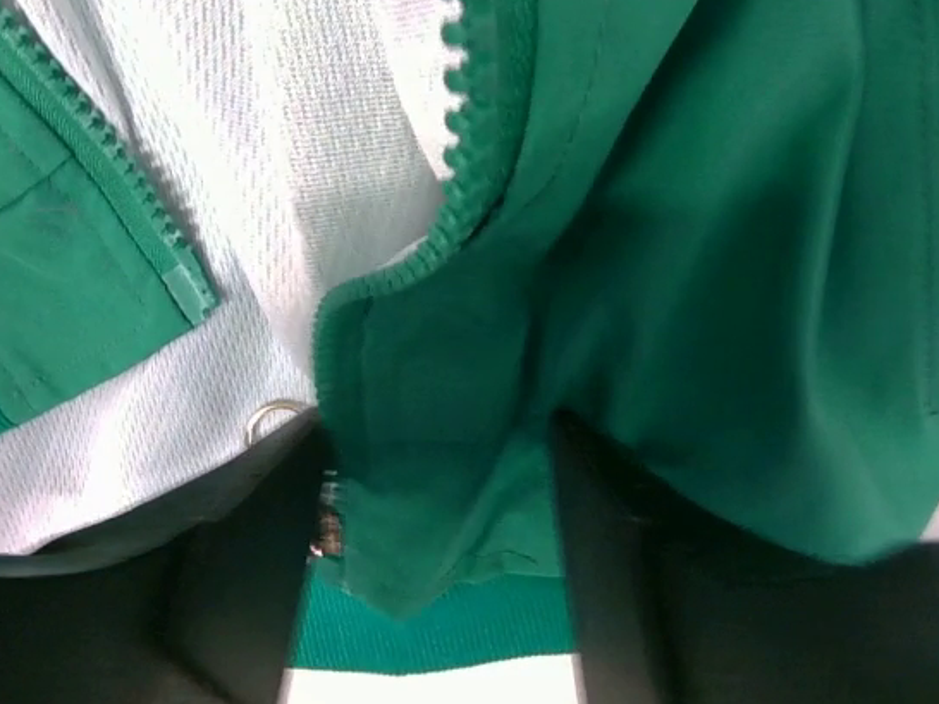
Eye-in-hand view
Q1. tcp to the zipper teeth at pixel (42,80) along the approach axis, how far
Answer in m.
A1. Roughly 0.038 m.

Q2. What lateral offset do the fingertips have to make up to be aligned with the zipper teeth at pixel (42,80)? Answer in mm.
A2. 75 mm to the left.

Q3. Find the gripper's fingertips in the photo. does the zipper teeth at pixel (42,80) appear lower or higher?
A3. Higher.

